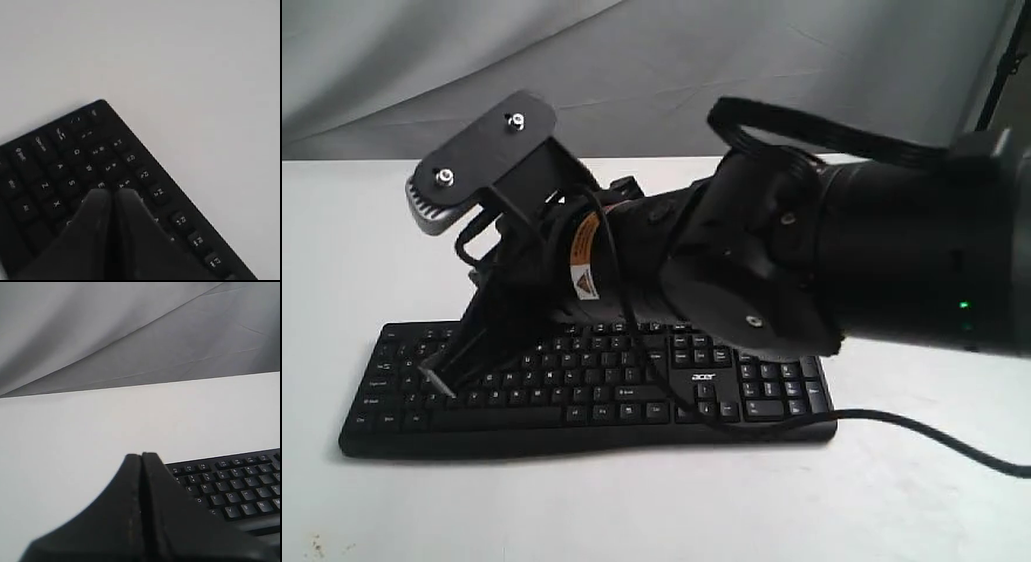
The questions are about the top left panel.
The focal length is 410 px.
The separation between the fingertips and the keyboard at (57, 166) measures 22 centimeters.
